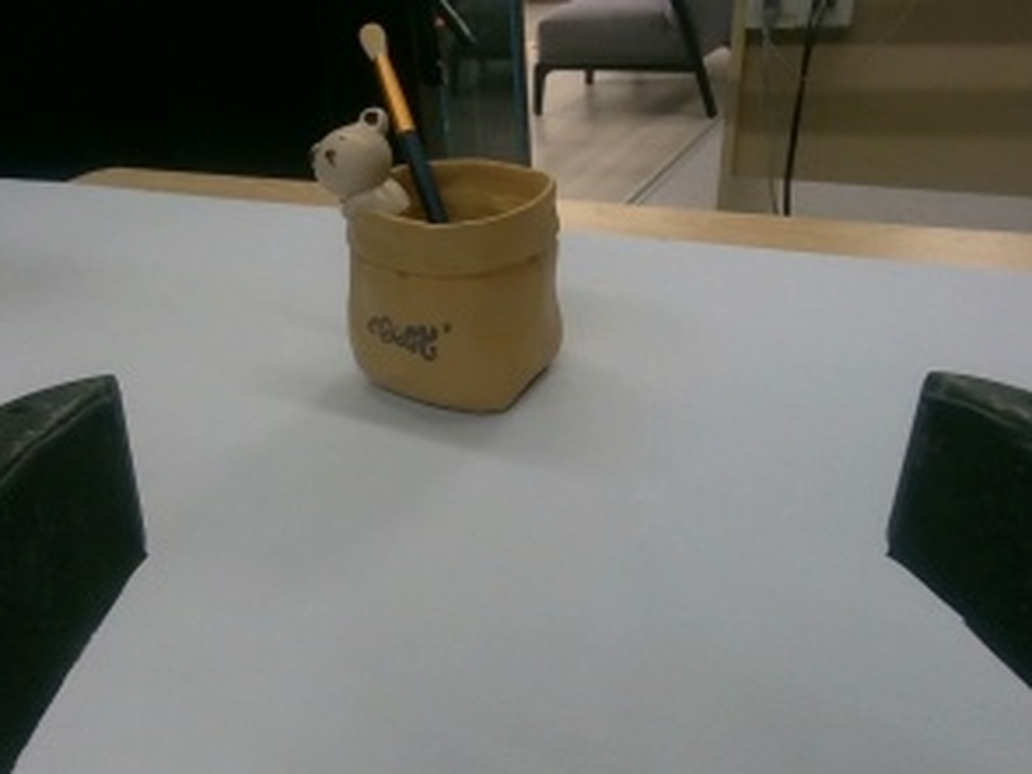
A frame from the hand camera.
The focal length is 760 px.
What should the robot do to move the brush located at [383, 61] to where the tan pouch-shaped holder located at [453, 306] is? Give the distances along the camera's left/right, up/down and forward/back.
right by 2.9cm, then down by 10.5cm, then back by 3.8cm
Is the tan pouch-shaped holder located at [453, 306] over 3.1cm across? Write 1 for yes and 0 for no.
1
